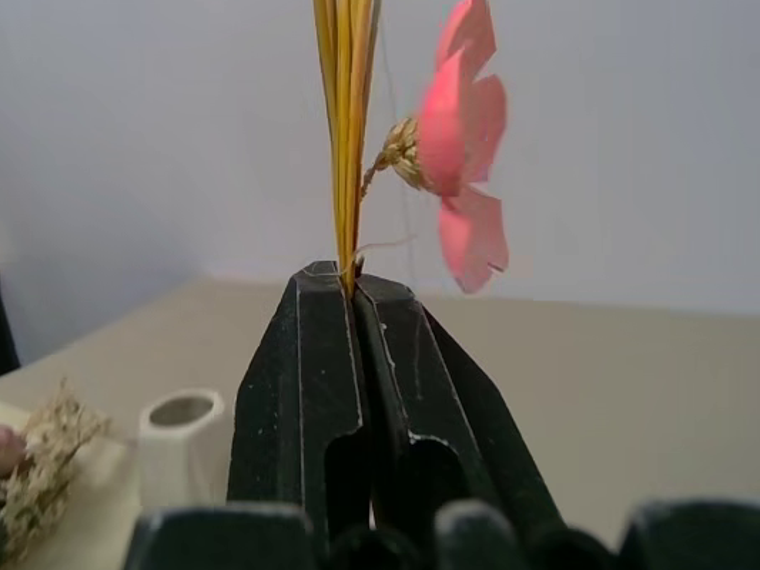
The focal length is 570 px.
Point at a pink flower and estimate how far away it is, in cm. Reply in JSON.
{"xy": [462, 117], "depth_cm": 7.5}
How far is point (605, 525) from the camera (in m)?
0.333
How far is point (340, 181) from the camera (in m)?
0.087
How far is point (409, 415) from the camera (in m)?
0.060
